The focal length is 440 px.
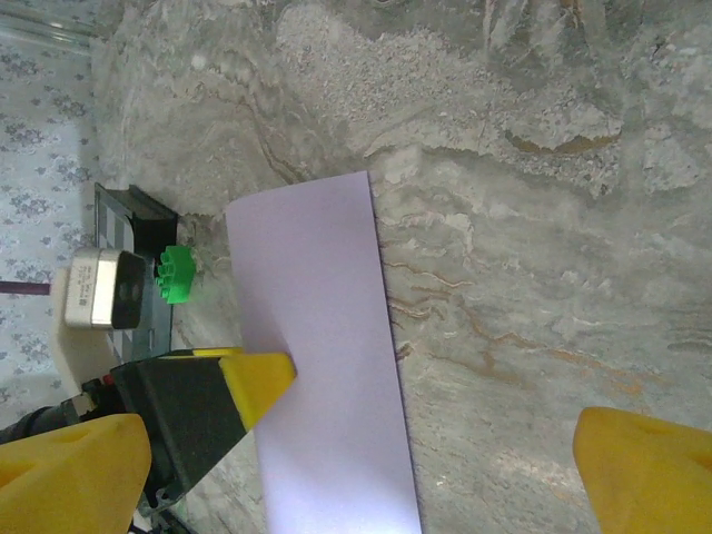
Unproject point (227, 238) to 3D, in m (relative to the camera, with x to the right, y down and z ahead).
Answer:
(-0.106, -0.024, 0.355)

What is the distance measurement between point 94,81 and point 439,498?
829 mm

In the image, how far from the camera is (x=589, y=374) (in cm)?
14.6

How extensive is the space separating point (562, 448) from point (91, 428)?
14.8cm

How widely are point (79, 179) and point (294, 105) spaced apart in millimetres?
640

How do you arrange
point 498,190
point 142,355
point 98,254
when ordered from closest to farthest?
point 498,190, point 98,254, point 142,355

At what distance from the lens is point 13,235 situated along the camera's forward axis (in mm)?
671

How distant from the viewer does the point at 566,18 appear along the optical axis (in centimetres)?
14.5

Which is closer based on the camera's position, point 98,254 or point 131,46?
point 98,254

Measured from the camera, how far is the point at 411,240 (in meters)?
0.204

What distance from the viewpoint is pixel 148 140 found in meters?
0.507

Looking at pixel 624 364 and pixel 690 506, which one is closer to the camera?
pixel 690 506

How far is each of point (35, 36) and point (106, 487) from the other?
0.906 meters

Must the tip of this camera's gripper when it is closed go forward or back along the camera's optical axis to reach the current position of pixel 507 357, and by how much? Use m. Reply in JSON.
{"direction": "forward", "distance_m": 0.076}

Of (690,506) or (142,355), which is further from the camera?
(142,355)

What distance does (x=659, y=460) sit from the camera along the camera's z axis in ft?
0.228

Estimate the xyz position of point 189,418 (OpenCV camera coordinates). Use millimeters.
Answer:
(-73, 66, 188)

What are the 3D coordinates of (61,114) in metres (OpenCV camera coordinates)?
(-0.503, -0.261, 0.730)

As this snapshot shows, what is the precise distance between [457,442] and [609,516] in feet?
0.360

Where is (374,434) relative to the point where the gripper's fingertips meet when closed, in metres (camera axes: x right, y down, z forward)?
(0.008, 0.052, 0.134)

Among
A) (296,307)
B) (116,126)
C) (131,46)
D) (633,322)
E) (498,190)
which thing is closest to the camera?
(633,322)

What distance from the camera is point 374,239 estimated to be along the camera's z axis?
0.222 metres

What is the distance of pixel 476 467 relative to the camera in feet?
0.599

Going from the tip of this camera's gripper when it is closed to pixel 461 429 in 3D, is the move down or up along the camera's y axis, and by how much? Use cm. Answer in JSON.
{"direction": "down", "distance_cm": 3.5}

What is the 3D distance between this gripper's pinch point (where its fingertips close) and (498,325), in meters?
0.096

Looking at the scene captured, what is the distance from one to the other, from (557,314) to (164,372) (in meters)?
0.162

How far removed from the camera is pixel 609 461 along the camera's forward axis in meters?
0.083
